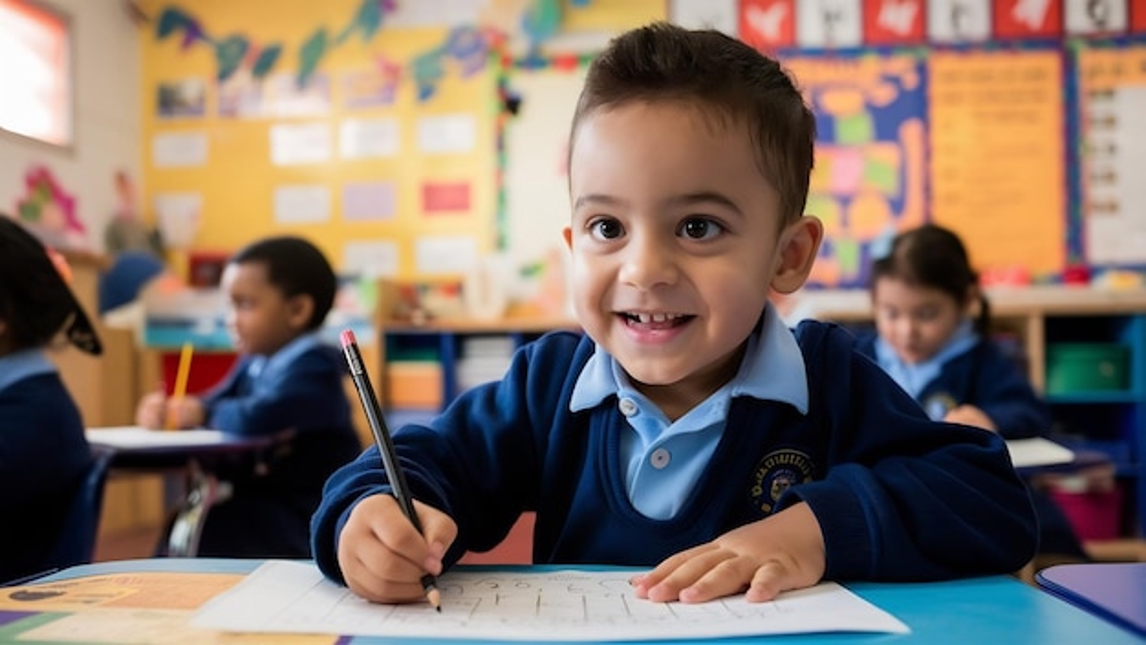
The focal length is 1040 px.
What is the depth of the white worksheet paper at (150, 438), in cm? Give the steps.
Opposite edges: (86, 436), (234, 437)
Actual span ≈ 28.4 cm
Apparent span = √((234 − 86)² + (437 − 436)²) = 148 px
Distance = focal length × actual span / apparent span = 1040 × 28.4 / 148 = 199.6 cm
